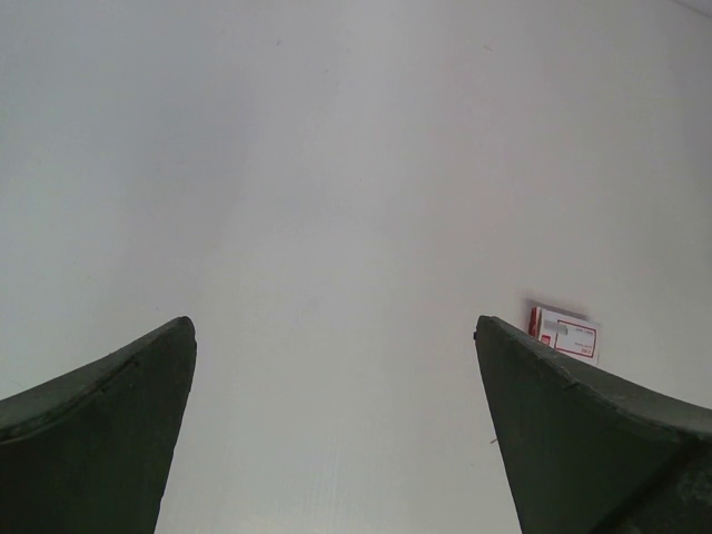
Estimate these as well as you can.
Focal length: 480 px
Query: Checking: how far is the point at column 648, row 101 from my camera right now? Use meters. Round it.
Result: 0.56 m
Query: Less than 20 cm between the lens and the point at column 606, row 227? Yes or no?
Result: No
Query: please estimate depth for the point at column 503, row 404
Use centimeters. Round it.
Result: 13 cm
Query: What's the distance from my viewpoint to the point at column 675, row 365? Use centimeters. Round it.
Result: 49 cm
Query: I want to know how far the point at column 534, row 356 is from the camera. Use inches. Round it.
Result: 4 in
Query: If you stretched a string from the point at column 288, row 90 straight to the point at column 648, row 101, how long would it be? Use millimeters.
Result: 427 mm
